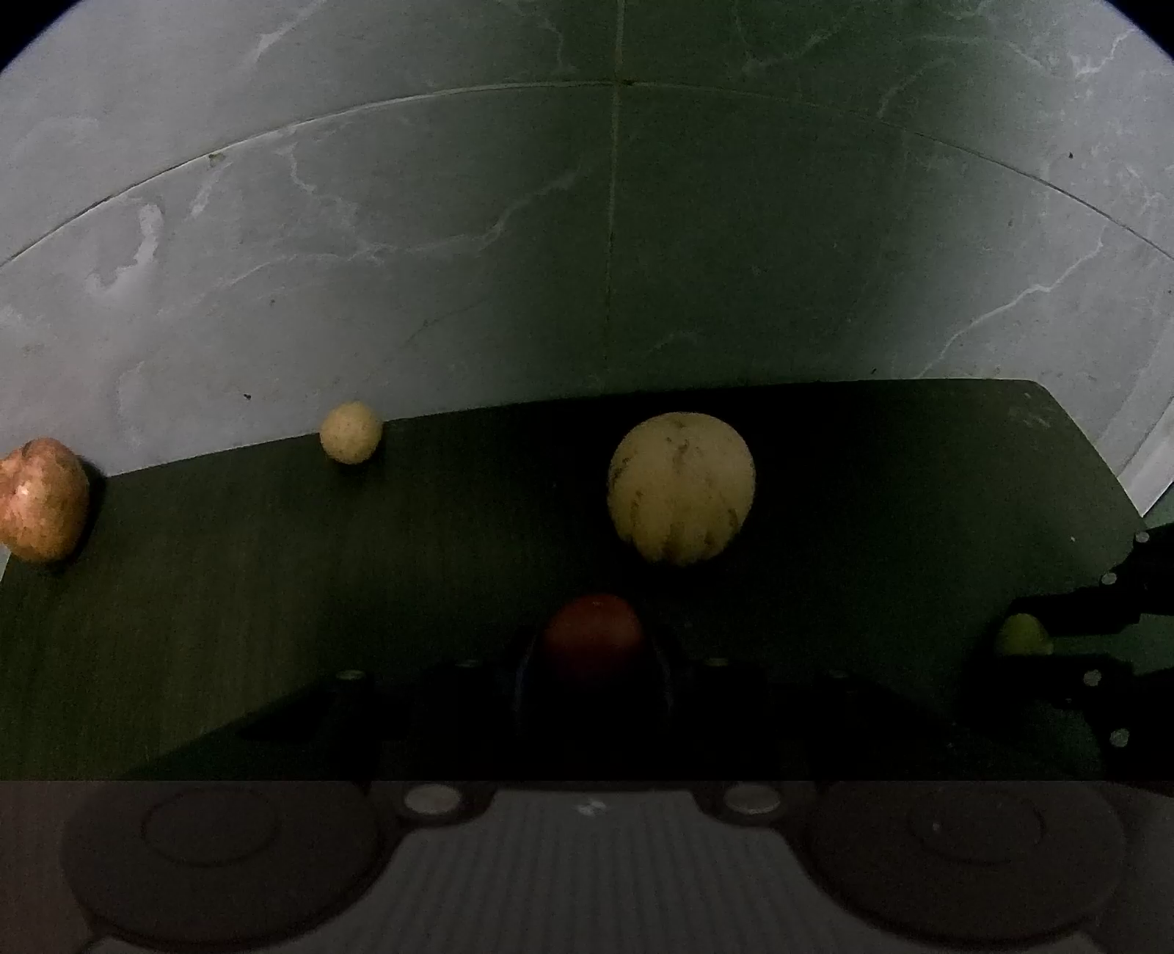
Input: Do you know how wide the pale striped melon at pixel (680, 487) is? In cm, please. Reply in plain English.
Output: The breadth of the pale striped melon at pixel (680, 487) is about 4.9 cm.
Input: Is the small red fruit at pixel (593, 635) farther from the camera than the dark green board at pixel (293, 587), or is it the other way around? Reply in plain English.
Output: In terms of distance to the camera, between the small red fruit at pixel (593, 635) and the dark green board at pixel (293, 587) the larger belongs to the dark green board.
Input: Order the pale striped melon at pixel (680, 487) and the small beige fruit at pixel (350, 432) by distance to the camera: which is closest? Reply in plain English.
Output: Of the pale striped melon at pixel (680, 487) and the small beige fruit at pixel (350, 432), the camera is closer to the pale striped melon.
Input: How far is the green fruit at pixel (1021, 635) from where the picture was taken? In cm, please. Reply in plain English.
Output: The estimated depth of the green fruit at pixel (1021, 635) from the camera is 15.2 cm.
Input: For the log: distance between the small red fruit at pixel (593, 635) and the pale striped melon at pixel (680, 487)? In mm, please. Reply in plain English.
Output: Between the small red fruit at pixel (593, 635) and the pale striped melon at pixel (680, 487), the distance is 54 mm.
